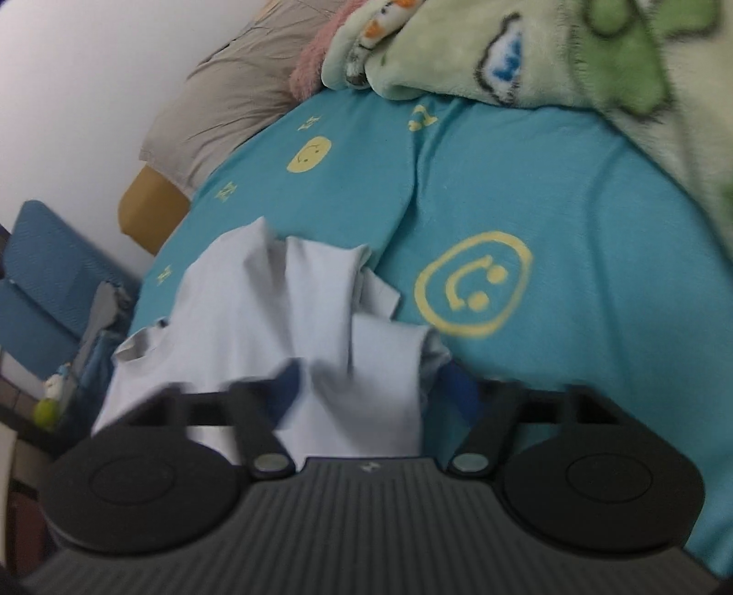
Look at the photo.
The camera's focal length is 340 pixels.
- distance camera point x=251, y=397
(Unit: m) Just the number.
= 0.079
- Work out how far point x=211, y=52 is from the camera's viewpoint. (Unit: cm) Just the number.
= 69.3
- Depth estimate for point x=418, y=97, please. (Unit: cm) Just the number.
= 32.8
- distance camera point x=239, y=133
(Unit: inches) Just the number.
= 24.9
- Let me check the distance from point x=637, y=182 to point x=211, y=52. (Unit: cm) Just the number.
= 99.1
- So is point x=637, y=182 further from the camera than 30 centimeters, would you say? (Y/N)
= N.
